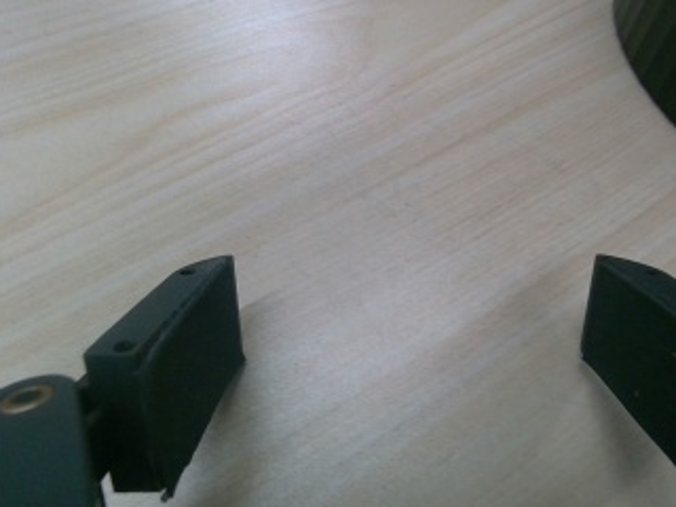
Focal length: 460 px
The depth of pixel (309, 389) is 105 mm.
From where the picture was taken, pixel (643, 178) is about 130 mm away.
From the lens, pixel (279, 263) is about 120 mm away.
The 3D distance between pixel (463, 212) and pixel (674, 212) comes to 60 mm.
The camera is separated from pixel (463, 212) by 126 mm.
The distance from the camera to pixel (246, 26) comes out to 163 mm.
The distance between the lens and pixel (476, 366) is 106 mm.
